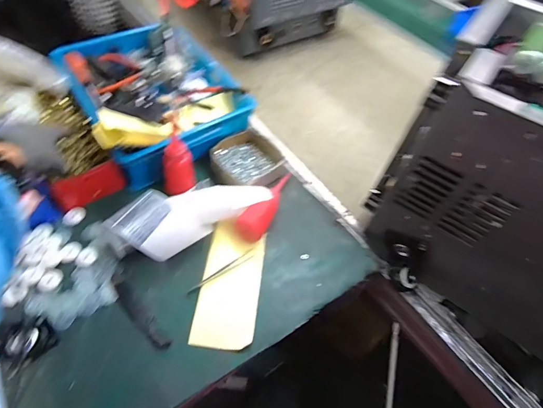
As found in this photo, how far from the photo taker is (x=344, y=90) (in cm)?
87.6

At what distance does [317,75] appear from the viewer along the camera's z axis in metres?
0.906

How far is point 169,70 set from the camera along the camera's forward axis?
2.173 ft

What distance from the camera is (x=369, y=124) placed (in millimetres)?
795

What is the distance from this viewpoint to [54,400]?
39.4cm

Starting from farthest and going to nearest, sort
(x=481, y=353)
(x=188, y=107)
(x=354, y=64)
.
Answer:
(x=354, y=64) → (x=188, y=107) → (x=481, y=353)

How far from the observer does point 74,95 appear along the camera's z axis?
626mm

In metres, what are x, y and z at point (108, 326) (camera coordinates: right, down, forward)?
(-0.225, 0.168, 0.455)

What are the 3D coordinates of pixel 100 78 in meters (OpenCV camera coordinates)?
(-0.352, -0.258, 0.677)

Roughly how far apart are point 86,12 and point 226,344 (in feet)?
3.843

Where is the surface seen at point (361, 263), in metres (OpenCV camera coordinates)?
(0.144, 0.095, 0.546)

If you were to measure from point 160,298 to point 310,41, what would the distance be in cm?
85.4

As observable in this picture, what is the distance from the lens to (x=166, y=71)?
0.669 metres

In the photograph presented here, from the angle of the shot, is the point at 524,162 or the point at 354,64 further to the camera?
the point at 354,64

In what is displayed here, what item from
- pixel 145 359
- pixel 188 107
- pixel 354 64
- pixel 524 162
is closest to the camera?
pixel 524 162

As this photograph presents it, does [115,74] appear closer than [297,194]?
No

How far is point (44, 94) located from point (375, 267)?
0.681 metres

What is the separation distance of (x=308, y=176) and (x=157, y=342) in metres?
0.407

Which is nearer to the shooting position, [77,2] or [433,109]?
[433,109]

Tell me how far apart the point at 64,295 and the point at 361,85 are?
2.649 ft

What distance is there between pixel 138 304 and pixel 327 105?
629 mm

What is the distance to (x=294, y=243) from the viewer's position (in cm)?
57.3

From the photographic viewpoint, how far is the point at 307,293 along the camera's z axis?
0.517 meters
